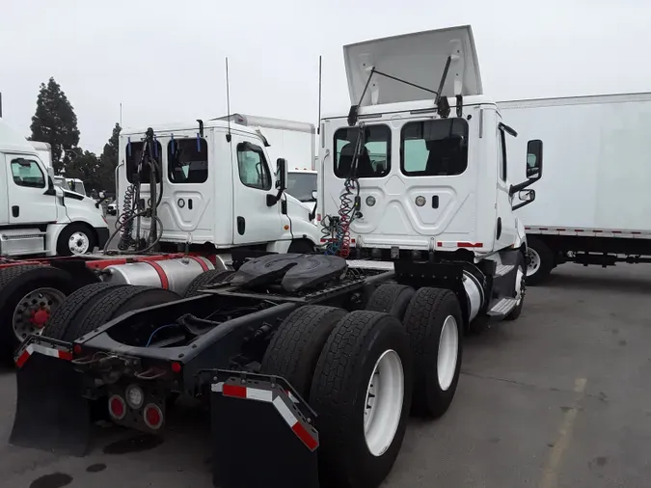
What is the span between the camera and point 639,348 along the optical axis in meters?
6.42

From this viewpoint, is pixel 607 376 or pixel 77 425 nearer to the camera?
pixel 77 425

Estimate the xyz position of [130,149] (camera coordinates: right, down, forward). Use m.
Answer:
(-2.70, -1.30, 7.50)

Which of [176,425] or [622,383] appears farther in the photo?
[622,383]

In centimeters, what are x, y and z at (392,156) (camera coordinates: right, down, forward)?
(75, -98, 609)

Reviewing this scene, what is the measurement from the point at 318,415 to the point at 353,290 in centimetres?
173

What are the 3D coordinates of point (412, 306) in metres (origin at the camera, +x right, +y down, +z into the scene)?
(0.69, 0.49, 4.27)

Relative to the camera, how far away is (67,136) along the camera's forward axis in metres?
62.2

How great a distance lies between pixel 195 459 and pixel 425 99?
15.4 feet

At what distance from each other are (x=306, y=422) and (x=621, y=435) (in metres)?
2.76

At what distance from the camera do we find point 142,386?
2.98 meters

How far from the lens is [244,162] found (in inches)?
291

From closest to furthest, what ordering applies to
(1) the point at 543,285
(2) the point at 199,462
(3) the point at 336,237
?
(2) the point at 199,462 → (3) the point at 336,237 → (1) the point at 543,285

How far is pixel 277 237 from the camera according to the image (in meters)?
8.16

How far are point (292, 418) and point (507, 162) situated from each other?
5.00 meters

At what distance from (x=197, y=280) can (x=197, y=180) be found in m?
2.36

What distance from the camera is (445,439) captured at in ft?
12.7

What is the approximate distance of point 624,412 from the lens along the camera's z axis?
4457 mm

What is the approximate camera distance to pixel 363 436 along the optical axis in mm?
2875

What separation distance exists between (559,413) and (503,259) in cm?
294

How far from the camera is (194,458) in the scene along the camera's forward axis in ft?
11.6

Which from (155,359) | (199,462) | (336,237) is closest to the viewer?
(155,359)
